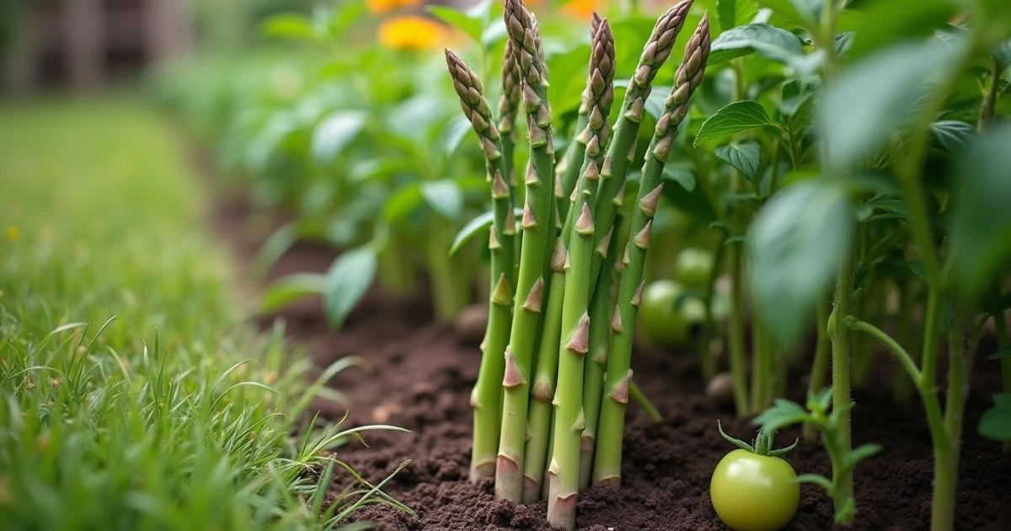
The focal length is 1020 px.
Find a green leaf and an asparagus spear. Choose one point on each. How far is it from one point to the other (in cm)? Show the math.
Green leaf: pixel (797, 254), depth ≈ 33.6 cm
Asparagus spear: pixel (555, 300), depth ≈ 48.0 cm
Difference in the image plane ≈ 7.5 cm
Depth difference = 48.0 - 33.6 = 14.4 cm
Distance = sqrt(difference in the image plane^2 + depth difference^2) = sqrt(7.5^2 + 14.4^2) = 16.2 cm
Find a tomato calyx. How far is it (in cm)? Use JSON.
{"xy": [758, 443], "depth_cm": 45.8}
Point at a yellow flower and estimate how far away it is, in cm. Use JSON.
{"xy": [410, 34], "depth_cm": 92.7}
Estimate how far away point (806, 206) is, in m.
0.344
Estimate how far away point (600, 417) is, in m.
0.490
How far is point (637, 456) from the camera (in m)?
0.528
